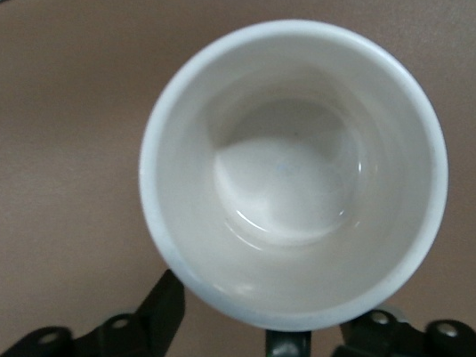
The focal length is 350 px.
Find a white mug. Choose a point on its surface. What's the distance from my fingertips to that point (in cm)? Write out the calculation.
Where the fingertips would meet: at (259, 279), depth ≈ 16.4 cm
White mug: at (294, 167), depth ≈ 17.6 cm
Ahead = object depth − fingertip depth = 17.6 − 16.4 = 1.2 cm
Right of the fingertips ≈ 1.7 cm
Down from the fingertips ≈ -5.3 cm
Total distance = √(ahead² + right² + down²) = √(1.2² + 1.7² + (-5.3)²) = 5.7 cm
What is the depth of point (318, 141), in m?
0.176
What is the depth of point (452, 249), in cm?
18.5
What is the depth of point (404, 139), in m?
0.124
